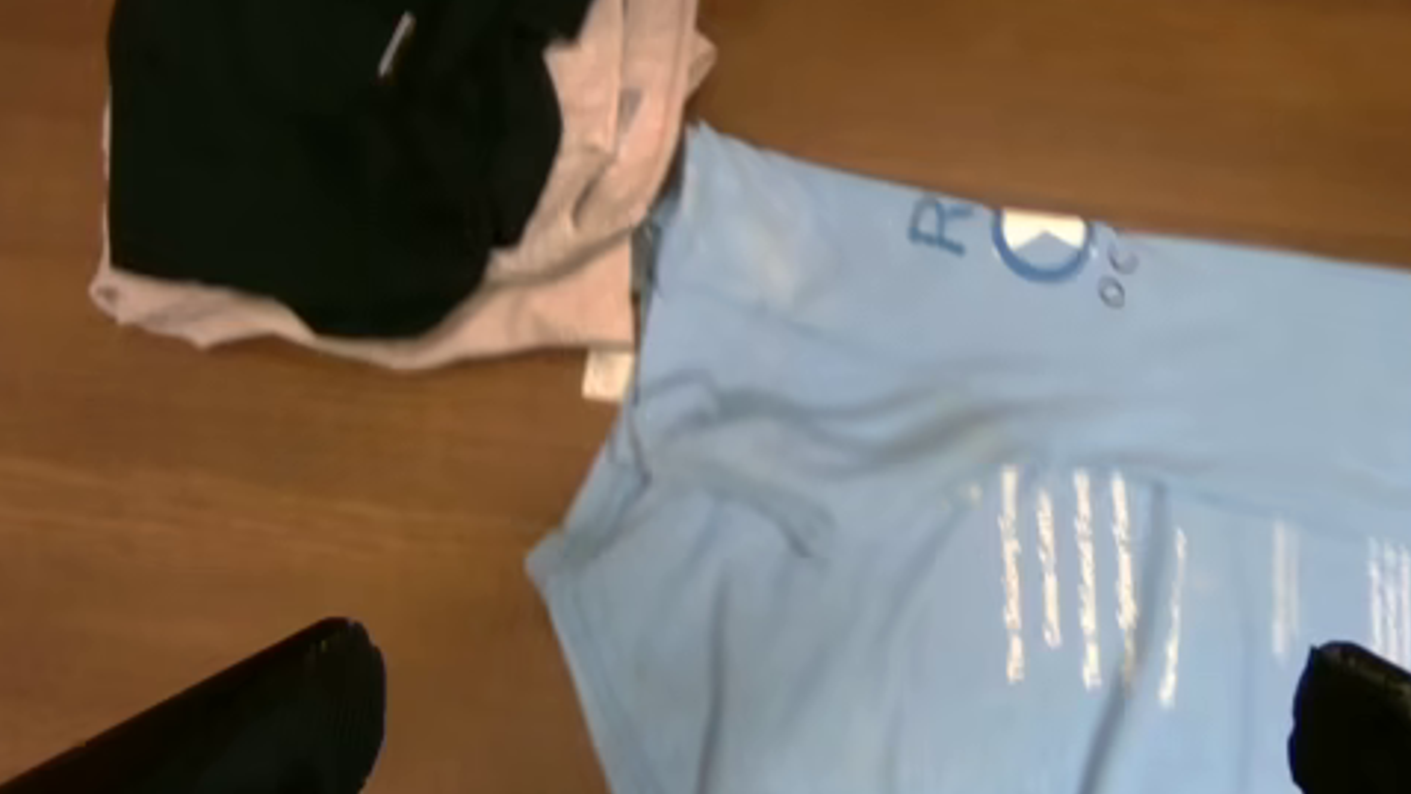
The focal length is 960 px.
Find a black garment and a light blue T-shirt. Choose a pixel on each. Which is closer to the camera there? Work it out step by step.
Black garment: pixel (326, 184), depth: about 38.8 cm
Light blue T-shirt: pixel (1040, 464), depth: about 50.9 cm
Compare the depths: 38.8 < 50.9
Closer to the camera: black garment
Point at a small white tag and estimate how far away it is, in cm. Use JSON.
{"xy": [609, 361], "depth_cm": 50.2}
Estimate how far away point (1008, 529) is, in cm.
50.0
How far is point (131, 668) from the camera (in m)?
0.450
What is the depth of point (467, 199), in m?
0.392
